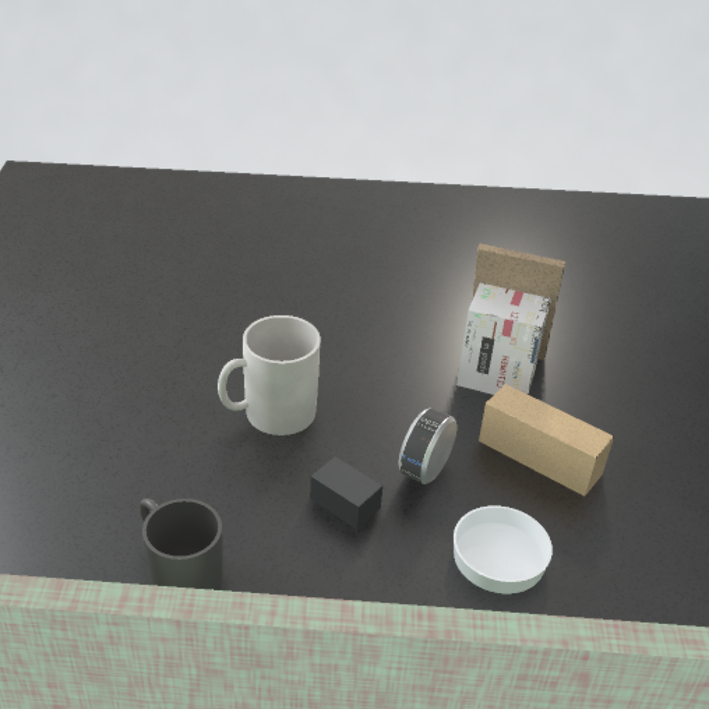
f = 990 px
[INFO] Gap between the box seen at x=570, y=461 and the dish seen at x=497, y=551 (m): 0.09 meters
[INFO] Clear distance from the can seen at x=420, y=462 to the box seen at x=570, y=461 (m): 0.04 meters
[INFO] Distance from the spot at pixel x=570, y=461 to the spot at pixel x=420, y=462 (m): 0.18 meters
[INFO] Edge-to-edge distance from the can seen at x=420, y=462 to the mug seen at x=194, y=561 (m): 0.23 meters
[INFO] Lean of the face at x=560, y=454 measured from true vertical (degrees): 0 degrees
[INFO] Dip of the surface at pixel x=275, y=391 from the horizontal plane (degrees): 89 degrees
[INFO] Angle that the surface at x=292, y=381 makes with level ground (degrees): 90 degrees
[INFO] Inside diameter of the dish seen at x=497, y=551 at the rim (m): 0.10 meters
